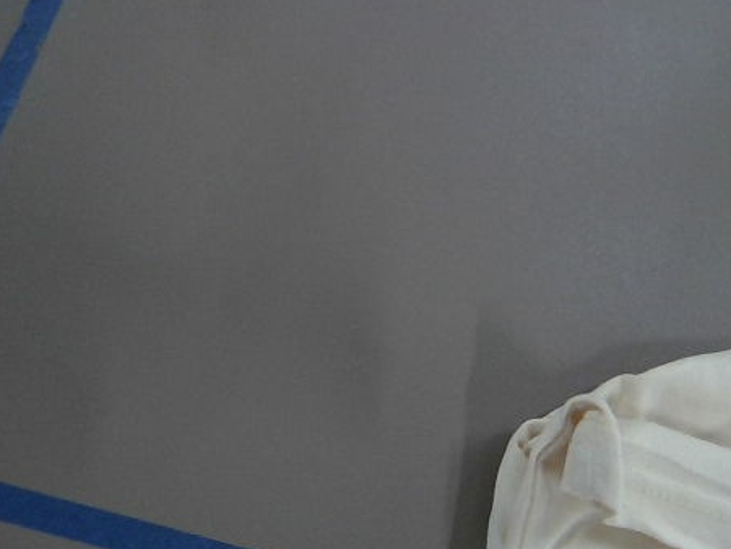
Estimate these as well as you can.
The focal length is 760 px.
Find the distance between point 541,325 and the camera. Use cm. 26.1 centimetres
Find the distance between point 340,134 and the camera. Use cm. 26.4 centimetres
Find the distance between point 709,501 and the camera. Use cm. 25.0 centimetres
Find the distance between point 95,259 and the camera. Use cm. 23.8 centimetres
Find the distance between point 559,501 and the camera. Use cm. 23.2 centimetres
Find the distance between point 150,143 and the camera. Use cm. 25.0 centimetres
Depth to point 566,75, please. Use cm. 28.7 centimetres
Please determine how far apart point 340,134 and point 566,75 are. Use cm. 9.3 centimetres
